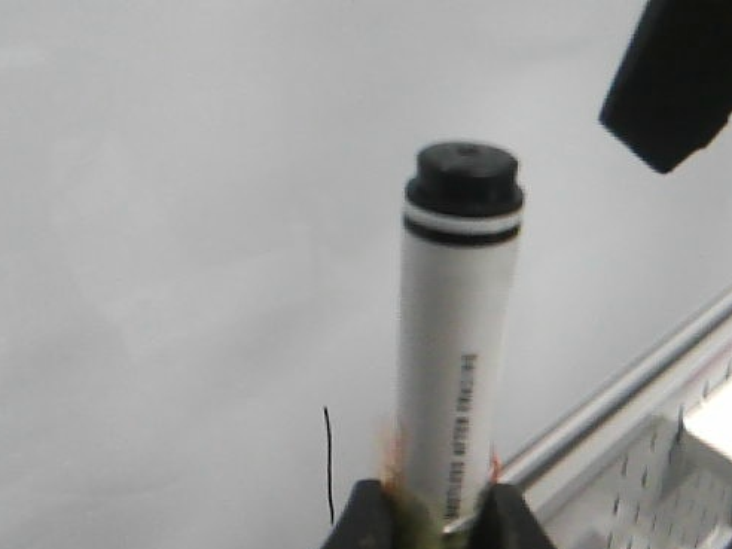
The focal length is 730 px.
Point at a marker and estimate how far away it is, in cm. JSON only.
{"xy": [464, 197], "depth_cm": 7.9}
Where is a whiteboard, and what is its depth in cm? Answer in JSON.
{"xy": [188, 170], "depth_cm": 19.5}
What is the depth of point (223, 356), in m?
0.23
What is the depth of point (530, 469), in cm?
39.9
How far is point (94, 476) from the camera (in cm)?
21.2
